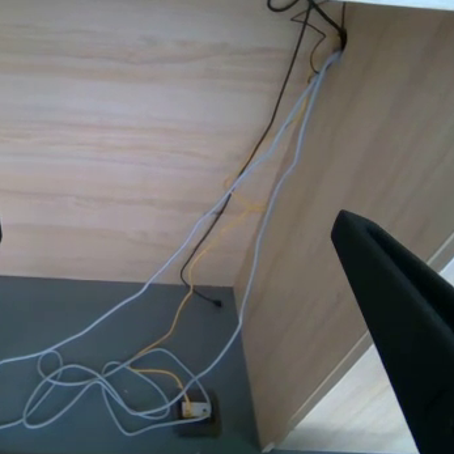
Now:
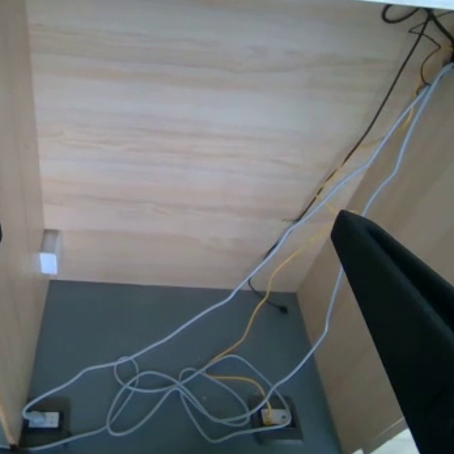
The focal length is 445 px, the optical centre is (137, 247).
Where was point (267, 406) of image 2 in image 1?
[185, 398]
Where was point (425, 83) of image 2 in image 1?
[315, 71]
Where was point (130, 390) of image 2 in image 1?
[50, 383]
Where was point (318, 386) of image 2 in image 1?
[244, 380]
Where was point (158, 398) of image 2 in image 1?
[78, 391]
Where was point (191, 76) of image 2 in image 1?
[85, 68]
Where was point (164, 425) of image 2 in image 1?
[81, 417]
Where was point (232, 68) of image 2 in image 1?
[124, 59]
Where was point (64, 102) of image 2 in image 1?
out of view
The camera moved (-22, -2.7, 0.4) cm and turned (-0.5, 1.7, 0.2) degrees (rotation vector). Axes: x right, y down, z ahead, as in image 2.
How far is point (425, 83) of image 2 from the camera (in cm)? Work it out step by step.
Same point in image 1: (315, 71)
Lens distortion: small
Without the rotation = (315, 71) rotated by (0.5, -1.7, -0.2) degrees = (300, 68)
Parallax in x = 300 - 425 = -125 px
Pixels from centre = 300 - 137 = 163 px
Depth = (focal length × move right - pixels from centre × move ahead) / parallax = (445 × (-22) - 163 × 0.4) / (-125) = (-9790 - 65.2) / (-125) = -9855.2 / (-125) = 78.8 cm
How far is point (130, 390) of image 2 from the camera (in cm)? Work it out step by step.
Same point in image 1: (50, 383)
Lens distortion: small
Without the rotation = (50, 383) rotated by (0.5, -1.7, -0.2) degrees = (37, 380)
Parallax in x = 37 - 130 = -93 px
Pixels from centre = 37 - 137 = -100 px
Depth = (focal length × move right - pixels from centre × move ahead) / parallax = (445 × (-22) - (-100) × 0.4) / (-93) = (-9790 - (-40)) / (-93) = -9750 / (-93) = 104.8 cm
